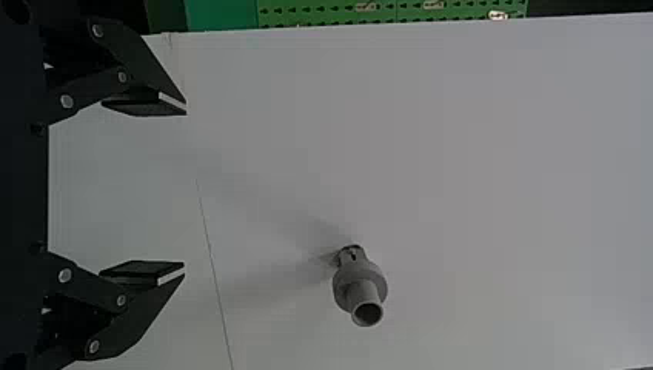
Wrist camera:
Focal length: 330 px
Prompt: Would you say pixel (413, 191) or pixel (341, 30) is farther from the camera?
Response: pixel (413, 191)

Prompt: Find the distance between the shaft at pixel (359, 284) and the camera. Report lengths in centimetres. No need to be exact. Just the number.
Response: 39

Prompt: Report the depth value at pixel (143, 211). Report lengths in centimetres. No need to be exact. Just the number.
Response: 43

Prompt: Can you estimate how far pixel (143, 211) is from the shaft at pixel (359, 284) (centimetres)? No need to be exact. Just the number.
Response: 29

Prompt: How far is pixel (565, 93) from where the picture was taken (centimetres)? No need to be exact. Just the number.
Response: 43

